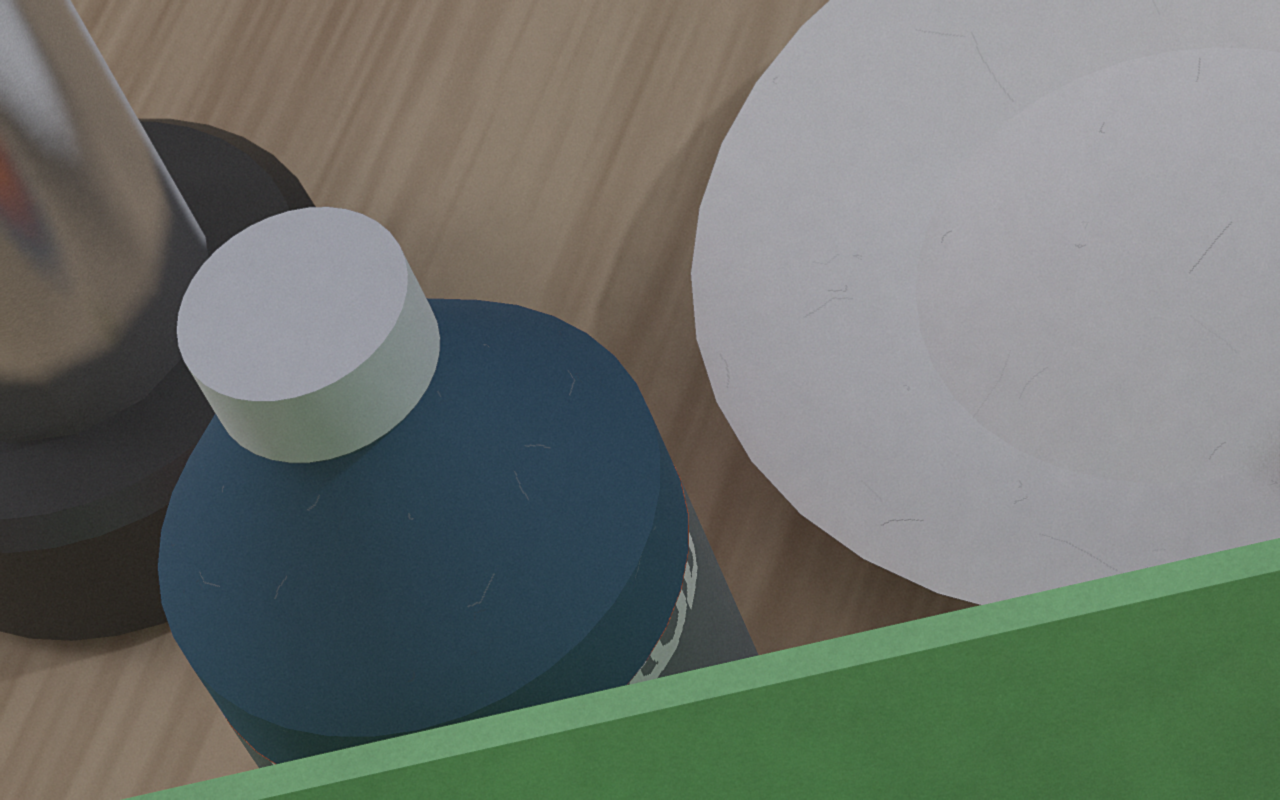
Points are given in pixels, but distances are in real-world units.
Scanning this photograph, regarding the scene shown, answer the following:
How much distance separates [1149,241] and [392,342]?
0.200m

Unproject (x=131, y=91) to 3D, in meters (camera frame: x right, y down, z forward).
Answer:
(-0.098, -0.059, 0.692)

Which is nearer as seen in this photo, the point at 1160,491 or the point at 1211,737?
the point at 1211,737

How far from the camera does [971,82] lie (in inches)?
24.65

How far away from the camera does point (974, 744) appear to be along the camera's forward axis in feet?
1.450

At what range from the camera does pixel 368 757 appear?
437 millimetres

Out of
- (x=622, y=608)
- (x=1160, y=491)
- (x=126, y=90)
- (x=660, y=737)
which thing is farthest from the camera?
(x=126, y=90)

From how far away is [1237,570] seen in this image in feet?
1.378

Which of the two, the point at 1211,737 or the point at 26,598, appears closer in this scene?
the point at 1211,737

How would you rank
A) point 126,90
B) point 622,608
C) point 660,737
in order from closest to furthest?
1. point 660,737
2. point 622,608
3. point 126,90

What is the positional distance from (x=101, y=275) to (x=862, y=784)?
18.6 centimetres

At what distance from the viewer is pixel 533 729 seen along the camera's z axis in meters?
0.433

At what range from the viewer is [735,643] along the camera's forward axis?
0.502 meters

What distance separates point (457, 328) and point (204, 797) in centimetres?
6.9

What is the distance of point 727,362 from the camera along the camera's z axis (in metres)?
0.591

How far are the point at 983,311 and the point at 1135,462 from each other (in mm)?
42

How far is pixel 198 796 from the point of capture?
0.440 m

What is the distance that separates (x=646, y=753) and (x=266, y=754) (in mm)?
65

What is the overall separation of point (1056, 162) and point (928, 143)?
0.074 feet

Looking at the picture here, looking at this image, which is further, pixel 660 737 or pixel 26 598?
pixel 26 598

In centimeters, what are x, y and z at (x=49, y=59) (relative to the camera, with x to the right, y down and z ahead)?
(-9.0, -5.2, 55.2)

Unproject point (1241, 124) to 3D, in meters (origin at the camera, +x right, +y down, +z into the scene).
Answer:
(0.102, -0.047, 0.610)

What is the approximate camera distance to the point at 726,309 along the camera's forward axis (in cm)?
59.9
